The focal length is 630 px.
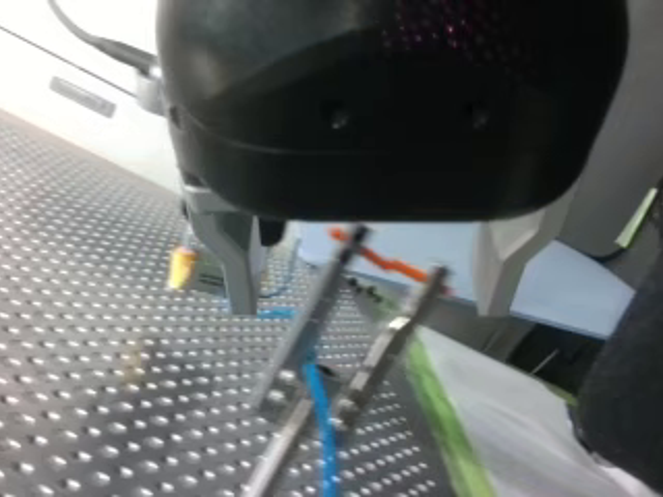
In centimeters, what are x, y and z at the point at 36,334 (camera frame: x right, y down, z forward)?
(-16.6, 4.8, 35.2)

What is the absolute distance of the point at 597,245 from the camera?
4.298 ft

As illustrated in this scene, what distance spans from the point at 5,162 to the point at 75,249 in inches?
6.49

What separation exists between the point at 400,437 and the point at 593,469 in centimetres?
38.5

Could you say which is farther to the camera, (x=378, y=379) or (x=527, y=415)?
(x=527, y=415)

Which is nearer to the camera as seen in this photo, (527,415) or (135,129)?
(527,415)

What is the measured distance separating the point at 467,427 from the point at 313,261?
318 millimetres

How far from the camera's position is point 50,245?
1.541 ft

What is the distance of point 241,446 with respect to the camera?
352 mm

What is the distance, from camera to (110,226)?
572 mm

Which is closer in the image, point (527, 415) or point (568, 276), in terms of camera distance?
point (527, 415)

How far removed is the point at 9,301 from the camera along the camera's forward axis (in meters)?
0.371

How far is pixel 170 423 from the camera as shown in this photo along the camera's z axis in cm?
33.9

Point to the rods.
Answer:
[326, 429]

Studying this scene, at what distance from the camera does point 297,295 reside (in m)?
0.668

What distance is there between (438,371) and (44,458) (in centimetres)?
47.9

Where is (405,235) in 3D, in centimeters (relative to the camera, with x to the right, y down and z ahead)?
(11.8, -2.2, 101.5)

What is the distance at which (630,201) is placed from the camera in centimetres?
127.7
